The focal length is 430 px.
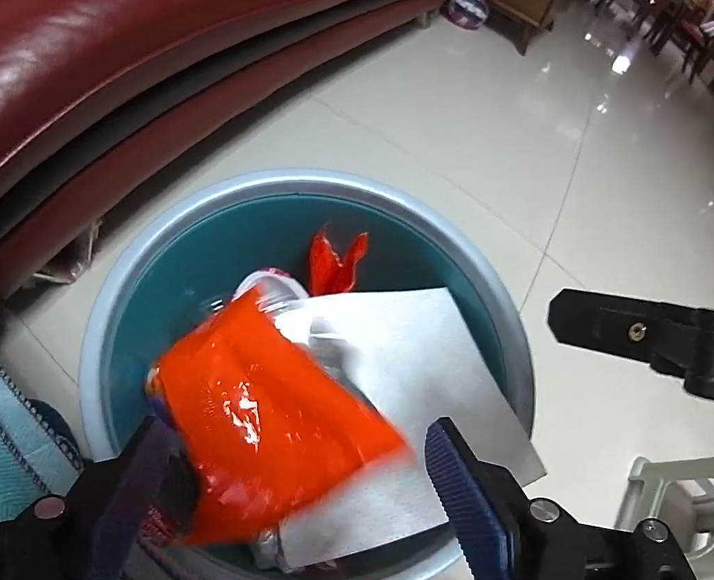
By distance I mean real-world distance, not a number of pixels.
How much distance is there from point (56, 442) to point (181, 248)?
12.7 cm

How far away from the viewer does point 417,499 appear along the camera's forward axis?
18.7 cm

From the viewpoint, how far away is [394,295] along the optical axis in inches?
9.76

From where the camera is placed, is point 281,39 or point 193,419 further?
point 281,39

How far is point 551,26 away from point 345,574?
2411 mm

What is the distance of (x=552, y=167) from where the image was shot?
1059mm

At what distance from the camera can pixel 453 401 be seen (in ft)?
0.719

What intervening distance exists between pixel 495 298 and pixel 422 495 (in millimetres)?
116

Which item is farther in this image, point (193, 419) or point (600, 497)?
point (600, 497)

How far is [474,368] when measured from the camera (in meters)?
0.232

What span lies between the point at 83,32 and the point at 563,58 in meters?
1.906

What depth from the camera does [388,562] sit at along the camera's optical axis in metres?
0.171

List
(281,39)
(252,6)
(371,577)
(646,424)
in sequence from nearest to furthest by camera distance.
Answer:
(371,577)
(252,6)
(281,39)
(646,424)

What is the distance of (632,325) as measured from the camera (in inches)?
4.21

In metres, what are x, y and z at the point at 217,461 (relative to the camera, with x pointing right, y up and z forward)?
(-0.054, -0.069, 0.153)

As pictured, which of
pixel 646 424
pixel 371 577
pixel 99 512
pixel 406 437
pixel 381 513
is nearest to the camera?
pixel 99 512

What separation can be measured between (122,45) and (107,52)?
0.070ft

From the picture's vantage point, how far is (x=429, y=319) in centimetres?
24.6

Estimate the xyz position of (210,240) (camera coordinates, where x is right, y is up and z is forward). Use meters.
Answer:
(-0.083, 0.029, 0.233)

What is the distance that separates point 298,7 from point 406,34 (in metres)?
0.809

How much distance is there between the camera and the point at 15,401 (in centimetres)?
12.0

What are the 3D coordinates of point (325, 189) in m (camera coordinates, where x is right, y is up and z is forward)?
(-0.018, 0.060, 0.248)

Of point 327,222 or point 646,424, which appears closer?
point 327,222
